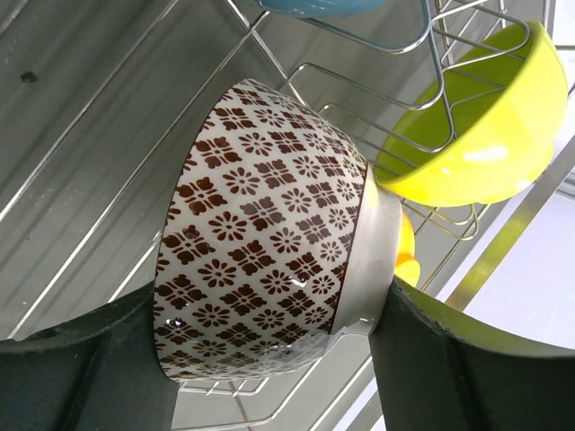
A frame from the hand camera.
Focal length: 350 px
1. Relative to the TCP, is the yellow-green bowl at <506, 127> off to the right?
yes
2. Along the line the hand is pointing, how far ahead of the fingertips does the yellow-green bowl at <506, 127> lie (inches)?
about 2 inches
3. How far is the rack at <436, 18> from the end of the gripper fingers (inches)?
about 8 inches
4. from the fingertips, is the lattice-patterned bowl at <278, 250> under 6.1 inches away
yes
